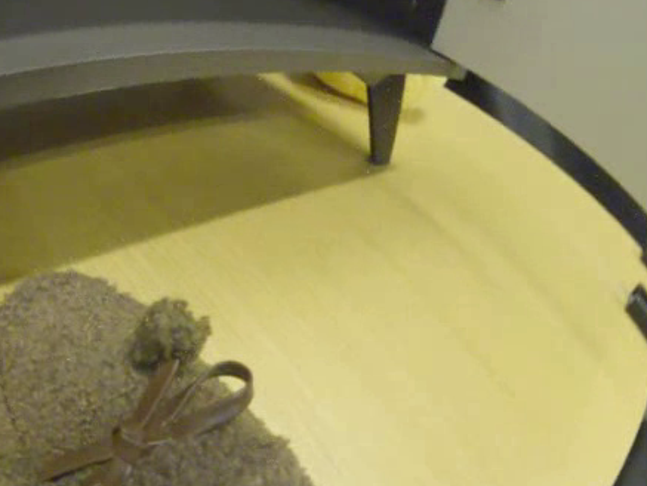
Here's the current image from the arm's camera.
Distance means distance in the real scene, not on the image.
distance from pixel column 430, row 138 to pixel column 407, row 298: 26.2 centimeters
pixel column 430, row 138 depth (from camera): 46.5 centimeters
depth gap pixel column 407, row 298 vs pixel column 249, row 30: 4.8 centimeters
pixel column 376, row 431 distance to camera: 18.7 centimeters
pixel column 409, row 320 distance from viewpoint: 24.6 centimeters
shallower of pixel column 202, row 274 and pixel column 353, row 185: Pixel column 202, row 274
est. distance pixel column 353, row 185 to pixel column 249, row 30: 14.7 centimeters
